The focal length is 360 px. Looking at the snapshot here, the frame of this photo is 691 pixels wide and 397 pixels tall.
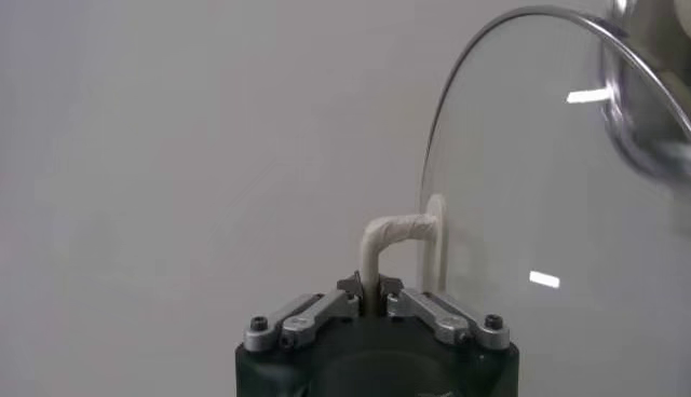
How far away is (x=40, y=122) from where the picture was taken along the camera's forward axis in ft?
1.980

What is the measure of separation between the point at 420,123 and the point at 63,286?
0.647 m

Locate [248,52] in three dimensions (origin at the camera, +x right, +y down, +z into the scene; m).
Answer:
(-0.156, -0.234, 0.559)

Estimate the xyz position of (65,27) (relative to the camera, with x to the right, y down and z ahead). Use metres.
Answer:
(-0.480, -0.294, 0.599)

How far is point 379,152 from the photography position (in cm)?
51.8

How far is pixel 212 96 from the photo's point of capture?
1.860 feet

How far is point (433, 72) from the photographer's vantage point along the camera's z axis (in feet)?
1.651

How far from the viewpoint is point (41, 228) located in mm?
606

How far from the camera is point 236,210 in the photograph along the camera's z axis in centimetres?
55.5

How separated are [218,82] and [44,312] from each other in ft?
1.622

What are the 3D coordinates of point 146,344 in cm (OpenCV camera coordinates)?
(-32.8, 23.6, 57.5)

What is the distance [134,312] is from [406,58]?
23.06 inches

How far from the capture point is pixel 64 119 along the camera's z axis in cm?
59.8

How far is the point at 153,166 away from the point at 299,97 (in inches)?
10.47

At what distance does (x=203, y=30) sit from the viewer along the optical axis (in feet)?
1.876

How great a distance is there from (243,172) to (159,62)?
23.7cm

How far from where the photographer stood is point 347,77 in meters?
0.531

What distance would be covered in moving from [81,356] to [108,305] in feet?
0.340
